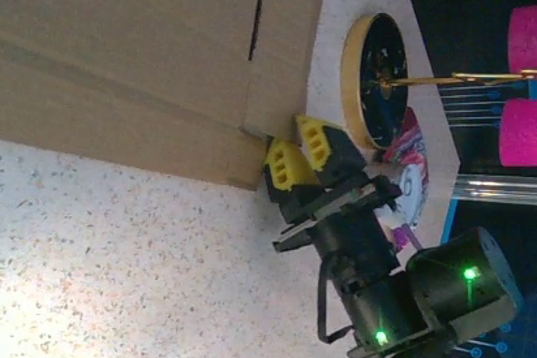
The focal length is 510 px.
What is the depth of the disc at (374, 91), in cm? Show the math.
Physical size ~ 14.5 cm
Endpoints: (374, 16), (374, 149)
Size in the image = 149 - 16 = 133 px
Distance = focal length * physical size / size in the image = 510 * 14.5 / 133 = 55.6 cm
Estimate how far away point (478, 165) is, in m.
0.987
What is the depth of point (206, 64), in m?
0.359
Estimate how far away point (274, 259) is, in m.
0.472
